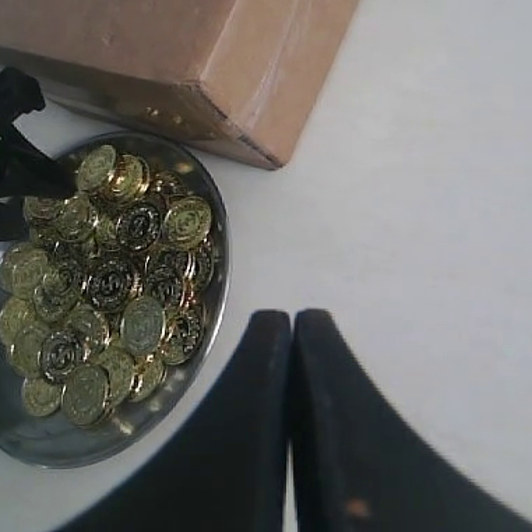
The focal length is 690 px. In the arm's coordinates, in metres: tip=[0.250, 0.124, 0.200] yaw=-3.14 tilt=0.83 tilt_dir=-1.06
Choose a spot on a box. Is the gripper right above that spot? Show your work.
Box: at (176, 0)
Spot straight below the gripper: (513, 398)
Offset right in the image ≈ -0.133 m
Offset up in the image ≈ 0.188 m
Image right, in the arm's axes = (cos(yaw), sin(yaw)) = (cos(-3.14), sin(-3.14)) = (-1.000, -0.002)
Image up, in the arm's axes = (-sin(yaw), cos(yaw)) = (0.002, -1.000)
Move = offset right × image right + offset up × image up = -0.133 × (-1.000, -0.002) + 0.188 × (0.002, -1.000) = (0.133, -0.188) m
Target = tip + move = (0.250, 0.124) + (0.133, -0.188) = (0.383, -0.064) m
Distance to move = √(0.133² + (-0.188)²) = 0.230 m
Lined up (within 0.02 m)? 0.230 ≥ 0.02, so no
